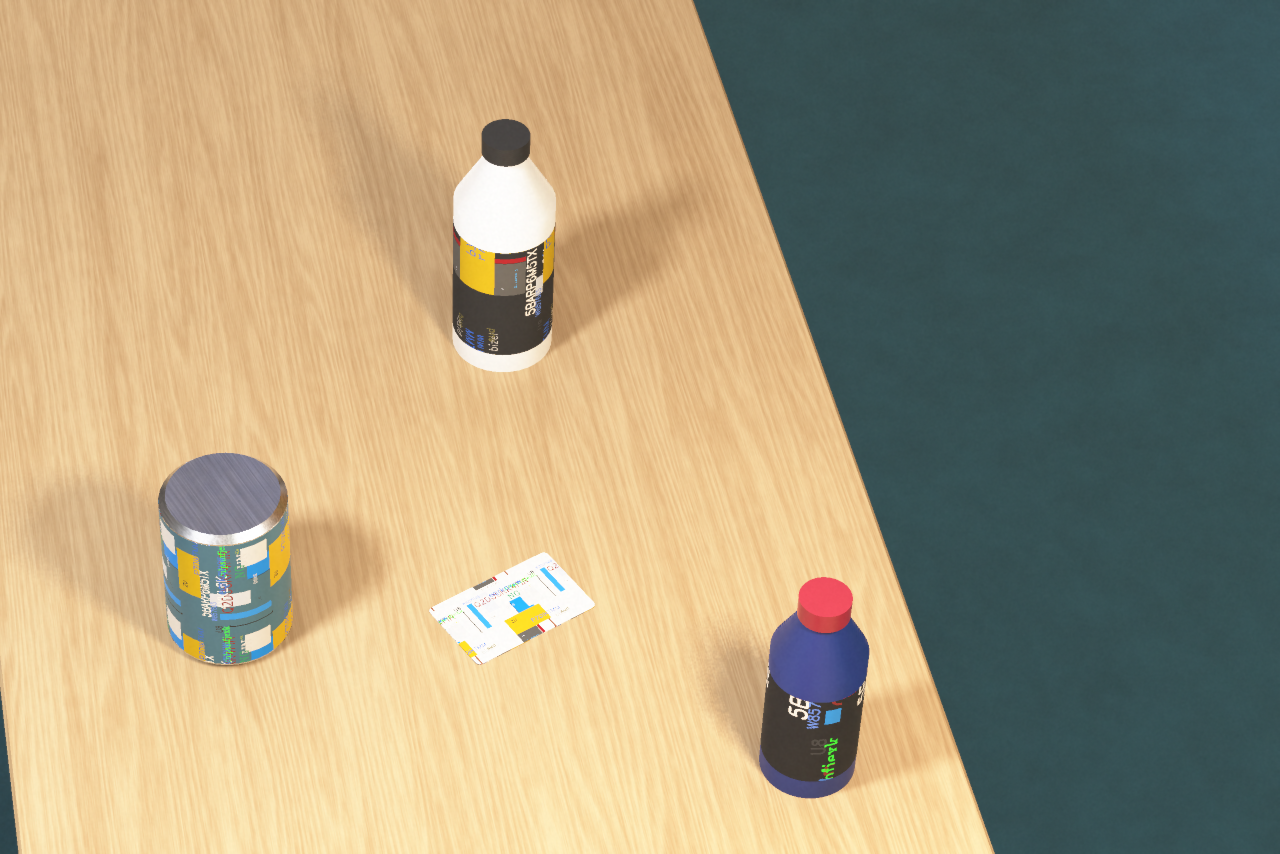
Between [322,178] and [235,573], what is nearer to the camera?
[235,573]

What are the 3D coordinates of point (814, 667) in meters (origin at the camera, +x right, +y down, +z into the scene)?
(0.096, 0.133, 1.979)

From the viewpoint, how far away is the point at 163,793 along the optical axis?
2.033 meters

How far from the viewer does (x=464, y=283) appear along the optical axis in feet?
7.385

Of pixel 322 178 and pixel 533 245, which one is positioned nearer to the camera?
pixel 533 245

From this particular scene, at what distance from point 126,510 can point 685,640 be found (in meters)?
0.354

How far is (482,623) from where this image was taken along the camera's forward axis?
7.002 ft

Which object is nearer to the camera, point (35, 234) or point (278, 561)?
point (278, 561)

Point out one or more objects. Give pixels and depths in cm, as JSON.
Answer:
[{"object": "bottle", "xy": [503, 254], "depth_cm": 222.0}, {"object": "can", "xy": [226, 558], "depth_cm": 203.5}]

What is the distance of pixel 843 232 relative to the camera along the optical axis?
3681mm

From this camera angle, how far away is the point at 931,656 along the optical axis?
326.9cm

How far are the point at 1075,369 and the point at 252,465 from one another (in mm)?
1622

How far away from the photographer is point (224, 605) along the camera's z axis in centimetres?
206.2

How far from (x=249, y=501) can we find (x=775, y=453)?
36.9 centimetres

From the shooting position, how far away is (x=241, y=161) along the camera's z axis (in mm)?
2427

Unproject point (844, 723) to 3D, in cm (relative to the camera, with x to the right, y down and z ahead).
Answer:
(11.5, 16.6, 201.1)

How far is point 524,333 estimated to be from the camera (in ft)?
7.452

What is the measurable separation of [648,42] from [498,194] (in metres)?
0.372
